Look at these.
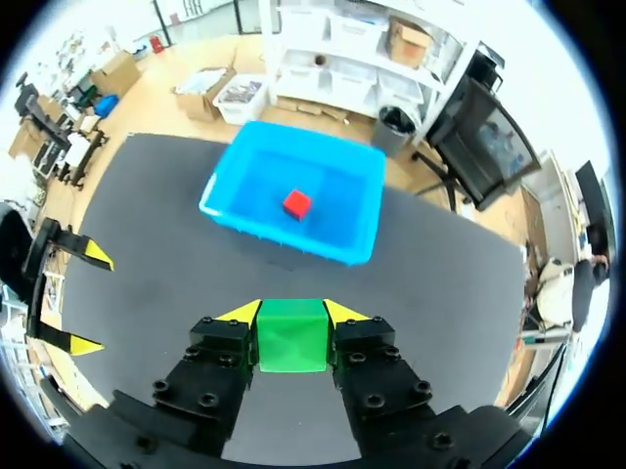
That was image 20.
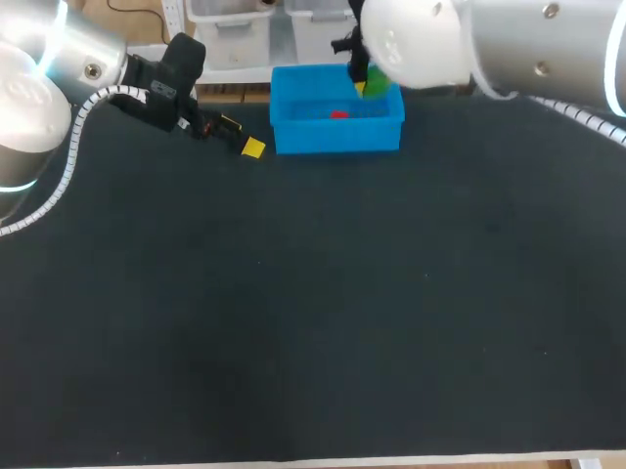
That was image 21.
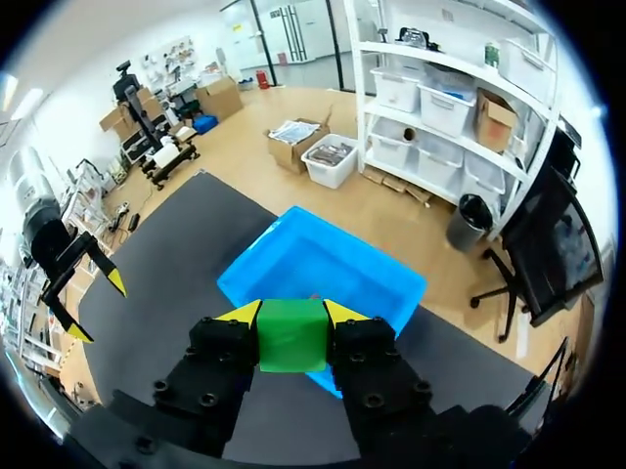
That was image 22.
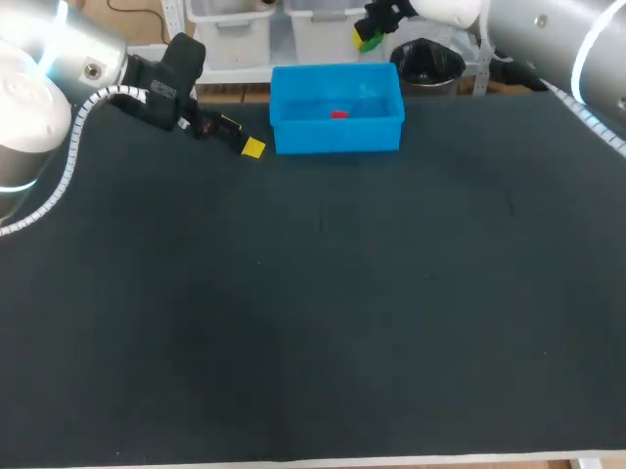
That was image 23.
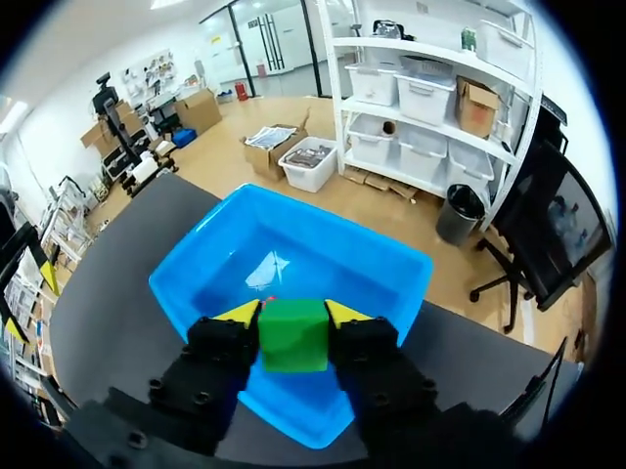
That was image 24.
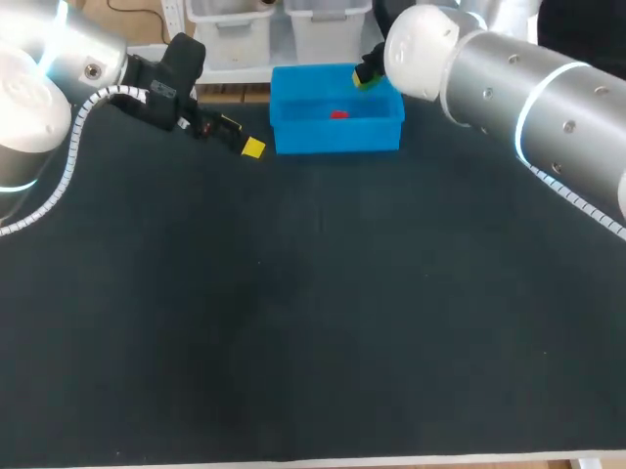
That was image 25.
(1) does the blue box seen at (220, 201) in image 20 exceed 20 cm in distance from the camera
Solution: yes
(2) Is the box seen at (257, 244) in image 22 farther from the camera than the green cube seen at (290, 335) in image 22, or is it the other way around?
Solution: box
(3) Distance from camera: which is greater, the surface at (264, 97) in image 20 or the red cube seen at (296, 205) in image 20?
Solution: surface at (264, 97) in image 20
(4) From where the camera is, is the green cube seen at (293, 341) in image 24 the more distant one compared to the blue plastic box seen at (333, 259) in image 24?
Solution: no
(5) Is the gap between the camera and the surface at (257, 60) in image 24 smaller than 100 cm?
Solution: no
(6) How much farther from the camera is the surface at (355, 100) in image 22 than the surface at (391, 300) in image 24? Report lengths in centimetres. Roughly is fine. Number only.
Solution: 208
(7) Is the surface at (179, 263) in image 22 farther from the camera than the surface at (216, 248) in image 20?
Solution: yes
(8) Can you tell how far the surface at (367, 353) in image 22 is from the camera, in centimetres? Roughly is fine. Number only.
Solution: 7
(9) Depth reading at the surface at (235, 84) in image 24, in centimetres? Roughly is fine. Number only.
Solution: 318
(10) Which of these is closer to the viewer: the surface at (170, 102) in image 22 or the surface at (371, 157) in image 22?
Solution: surface at (371, 157) in image 22
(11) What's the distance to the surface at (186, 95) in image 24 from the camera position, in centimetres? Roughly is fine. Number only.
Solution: 222
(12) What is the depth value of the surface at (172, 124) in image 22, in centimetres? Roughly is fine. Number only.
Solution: 243
